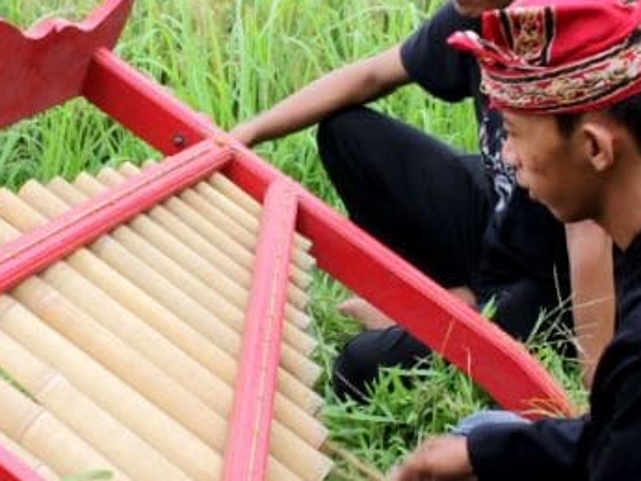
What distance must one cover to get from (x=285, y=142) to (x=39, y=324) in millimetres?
1672

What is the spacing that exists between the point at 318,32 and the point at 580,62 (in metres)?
2.18

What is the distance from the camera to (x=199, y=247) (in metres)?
2.26

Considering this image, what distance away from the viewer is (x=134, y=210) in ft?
7.13

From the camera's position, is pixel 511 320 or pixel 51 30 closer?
pixel 51 30

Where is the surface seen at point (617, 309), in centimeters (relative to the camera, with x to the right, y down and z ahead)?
(32, 7, 163)

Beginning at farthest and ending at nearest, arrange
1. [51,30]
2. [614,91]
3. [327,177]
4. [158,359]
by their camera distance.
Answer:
[327,177] > [51,30] > [158,359] > [614,91]

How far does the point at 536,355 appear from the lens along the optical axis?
106 inches

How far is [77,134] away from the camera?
3.28 m

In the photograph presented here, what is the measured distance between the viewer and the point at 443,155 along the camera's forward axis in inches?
114

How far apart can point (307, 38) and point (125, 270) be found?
1737 millimetres

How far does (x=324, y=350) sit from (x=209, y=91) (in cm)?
89

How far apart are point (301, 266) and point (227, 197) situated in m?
0.20

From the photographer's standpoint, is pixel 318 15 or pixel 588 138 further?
pixel 318 15

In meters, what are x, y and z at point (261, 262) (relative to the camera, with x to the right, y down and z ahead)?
(-0.09, 0.03, 2.25)

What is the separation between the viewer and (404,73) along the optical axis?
2.83 metres

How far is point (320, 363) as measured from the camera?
9.35 feet

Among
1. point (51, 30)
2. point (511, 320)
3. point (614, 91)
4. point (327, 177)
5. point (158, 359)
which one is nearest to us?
point (614, 91)

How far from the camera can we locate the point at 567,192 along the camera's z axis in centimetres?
161

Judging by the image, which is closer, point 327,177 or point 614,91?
point 614,91

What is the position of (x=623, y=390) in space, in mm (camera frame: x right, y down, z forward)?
(304, 151, 1507)

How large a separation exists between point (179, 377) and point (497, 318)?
39.6 inches

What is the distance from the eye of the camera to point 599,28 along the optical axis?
1517mm
